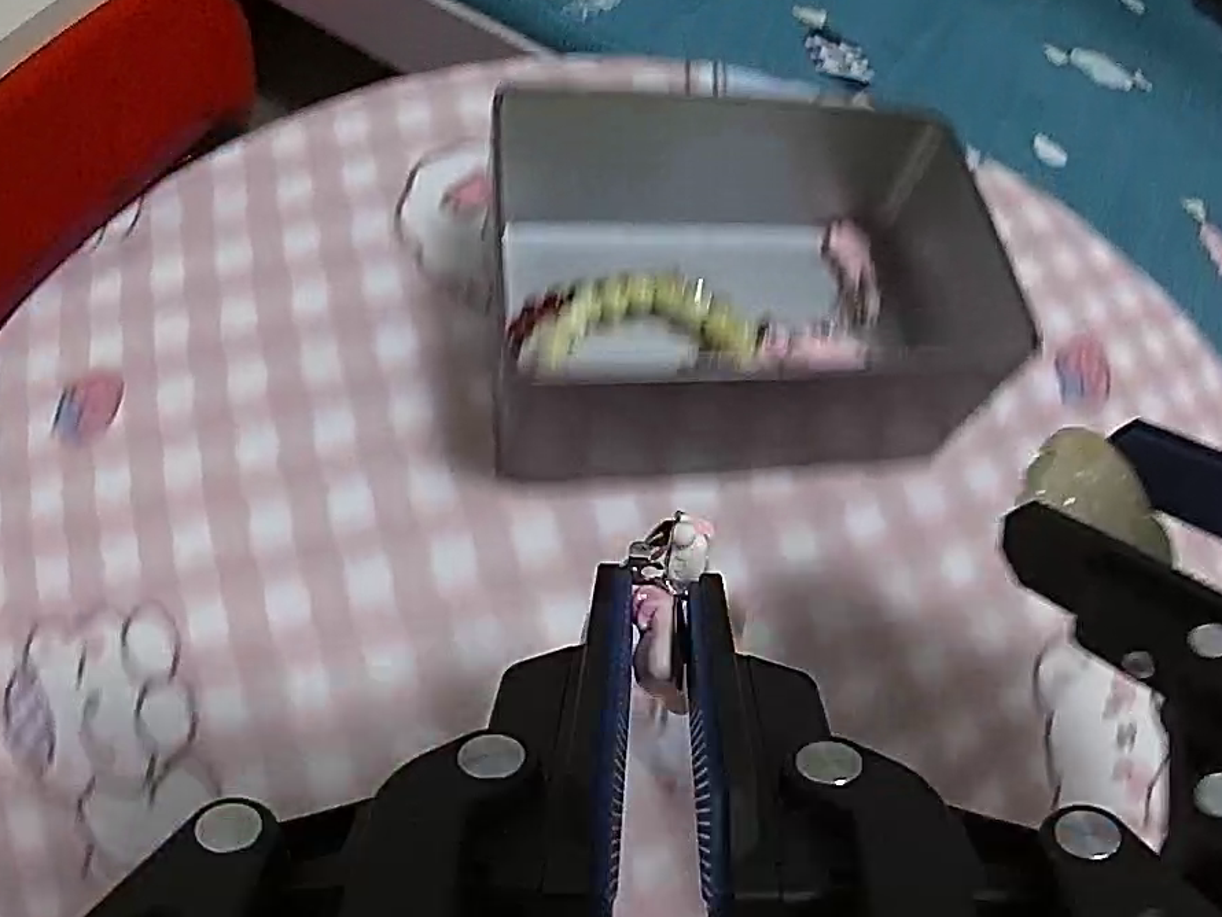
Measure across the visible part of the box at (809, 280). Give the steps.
Physical size ≈ 15.9 cm
Endpoints: (496, 284), (1013, 279)
Size in pixels = √((1013 − 496)² + (284 − 279)²) = 517 px
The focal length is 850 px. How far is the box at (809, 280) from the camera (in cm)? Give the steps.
Distance from the camera = focal length × physical size ÷ size in pixels = 850 × 15.9 ÷ 517 = 26.1 cm
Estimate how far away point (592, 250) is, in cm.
27.9
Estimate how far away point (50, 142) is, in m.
0.79
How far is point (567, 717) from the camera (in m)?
0.09
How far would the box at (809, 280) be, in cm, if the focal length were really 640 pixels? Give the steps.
Distance from the camera = focal length × physical size ÷ size in pixels = 640 × 15.9 ÷ 517 = 19.7 cm
